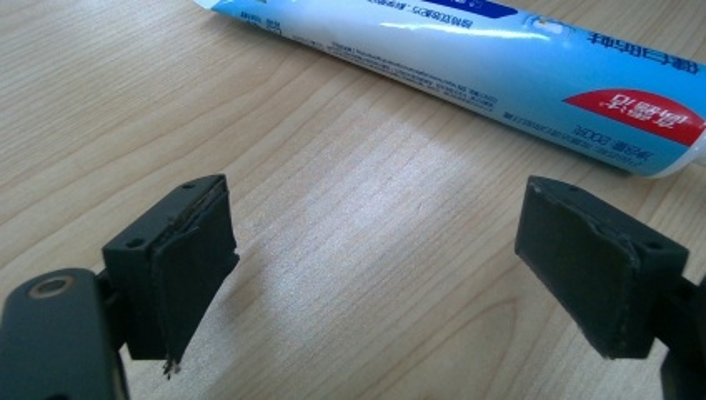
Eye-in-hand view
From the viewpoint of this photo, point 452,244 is 12.3 centimetres away.
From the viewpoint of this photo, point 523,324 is 11.3 centimetres away.
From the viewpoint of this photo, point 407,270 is 11.8 centimetres away.
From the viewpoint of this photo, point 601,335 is 7.2 centimetres away.
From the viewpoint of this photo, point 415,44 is 12.8 centimetres away.
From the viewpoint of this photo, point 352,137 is 13.9 centimetres away.
